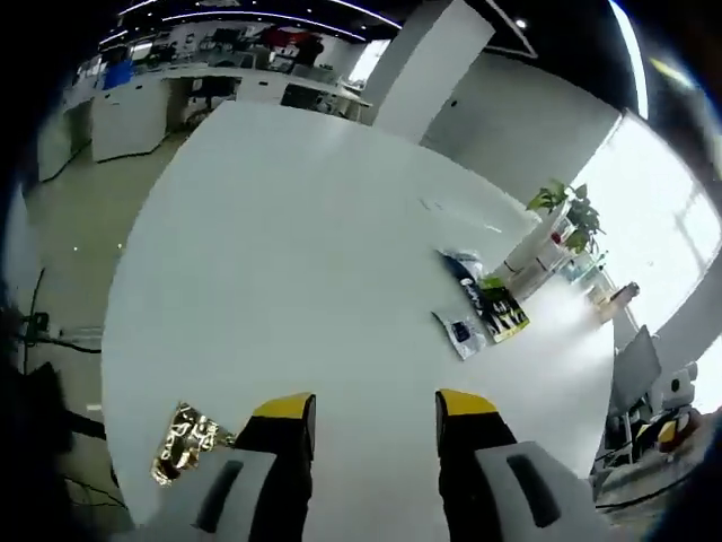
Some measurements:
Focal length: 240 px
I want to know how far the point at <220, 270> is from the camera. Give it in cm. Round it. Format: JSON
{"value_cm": 17}
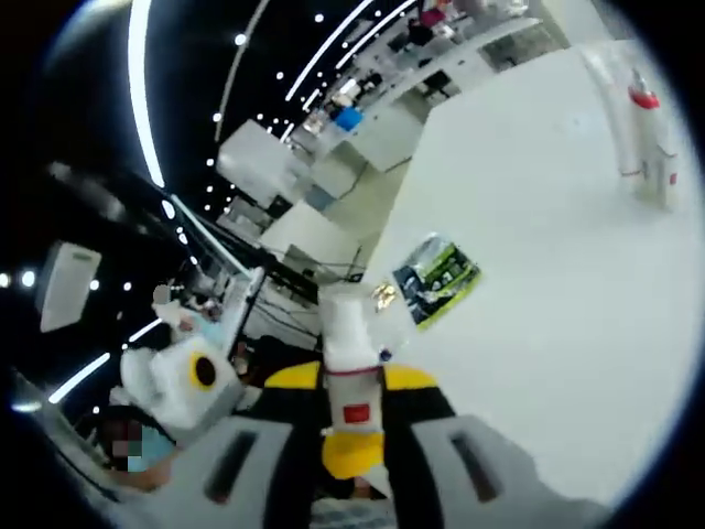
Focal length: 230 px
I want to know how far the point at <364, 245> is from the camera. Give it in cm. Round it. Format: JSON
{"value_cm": 222}
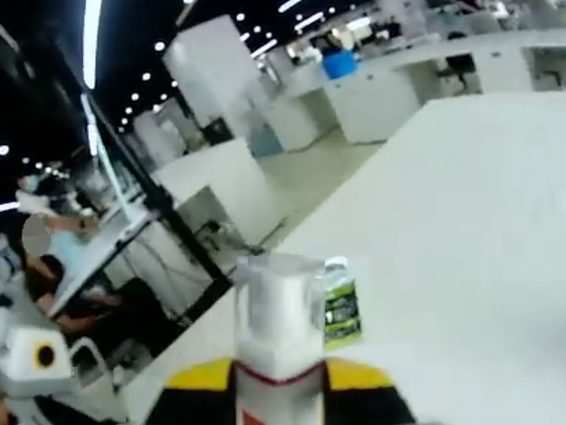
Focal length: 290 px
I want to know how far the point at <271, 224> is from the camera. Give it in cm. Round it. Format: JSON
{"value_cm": 218}
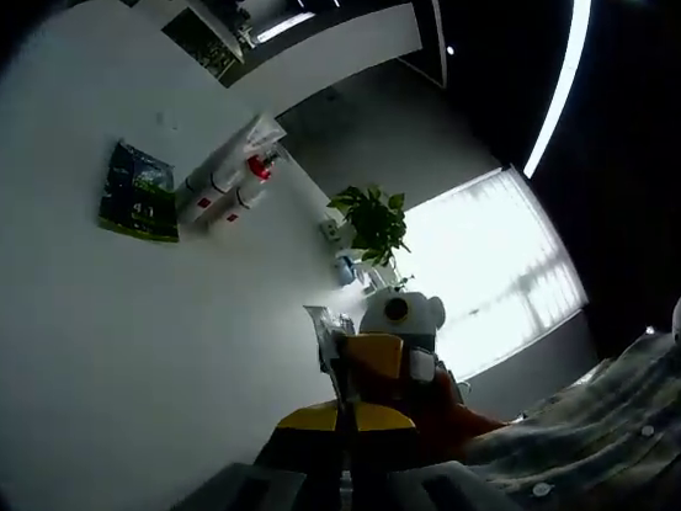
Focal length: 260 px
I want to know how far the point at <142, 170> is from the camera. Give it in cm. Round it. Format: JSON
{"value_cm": 27}
